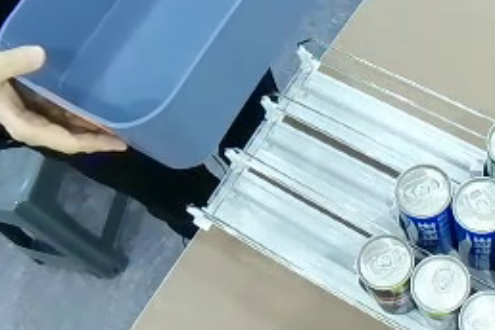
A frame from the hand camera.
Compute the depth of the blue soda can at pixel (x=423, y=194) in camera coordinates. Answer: Around 60.0 centimetres.
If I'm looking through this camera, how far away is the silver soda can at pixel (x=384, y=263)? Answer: Around 60.0 centimetres.
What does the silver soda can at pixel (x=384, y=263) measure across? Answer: Around 4.7 centimetres.
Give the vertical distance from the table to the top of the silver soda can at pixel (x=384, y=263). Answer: Around 12.6 centimetres.
